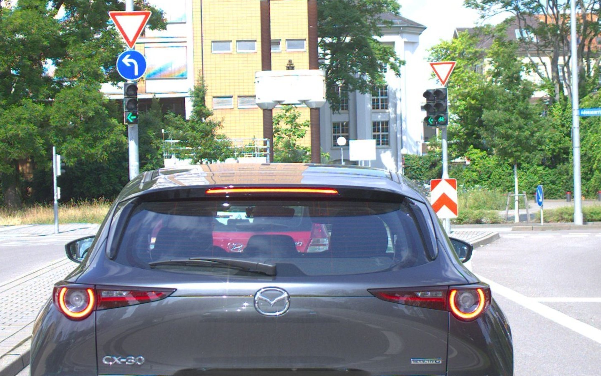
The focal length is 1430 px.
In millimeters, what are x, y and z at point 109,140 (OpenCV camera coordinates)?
(-9068, -2222, 67685)

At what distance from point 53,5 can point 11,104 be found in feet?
16.5

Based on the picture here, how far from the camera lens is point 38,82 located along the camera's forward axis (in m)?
66.7

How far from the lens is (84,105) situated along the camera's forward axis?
66405 mm

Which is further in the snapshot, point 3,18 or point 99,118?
point 99,118

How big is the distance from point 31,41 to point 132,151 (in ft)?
33.9

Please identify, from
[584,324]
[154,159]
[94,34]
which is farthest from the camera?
[154,159]

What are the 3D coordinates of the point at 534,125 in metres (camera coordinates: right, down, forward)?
(8.64, -2.29, 52.97)

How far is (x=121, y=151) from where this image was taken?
225 ft

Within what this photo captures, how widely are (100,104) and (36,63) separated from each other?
11.5 ft

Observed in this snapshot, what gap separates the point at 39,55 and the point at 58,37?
1236mm

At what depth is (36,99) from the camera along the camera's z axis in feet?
217

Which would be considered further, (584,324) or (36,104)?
(36,104)

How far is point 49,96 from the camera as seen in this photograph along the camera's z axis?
66.7 metres

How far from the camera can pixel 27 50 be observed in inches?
2555

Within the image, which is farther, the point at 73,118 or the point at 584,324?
the point at 73,118

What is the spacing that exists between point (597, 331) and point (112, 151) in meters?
54.9

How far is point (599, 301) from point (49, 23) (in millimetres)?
51431

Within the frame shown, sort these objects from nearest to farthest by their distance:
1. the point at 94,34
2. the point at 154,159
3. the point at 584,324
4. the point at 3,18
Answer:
the point at 584,324
the point at 3,18
the point at 94,34
the point at 154,159

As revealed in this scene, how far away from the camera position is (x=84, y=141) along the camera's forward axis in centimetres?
6675

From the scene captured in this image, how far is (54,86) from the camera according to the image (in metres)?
66.8

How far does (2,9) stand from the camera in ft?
211

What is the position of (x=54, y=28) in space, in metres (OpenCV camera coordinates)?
(-11.44, -7.39, 66.19)
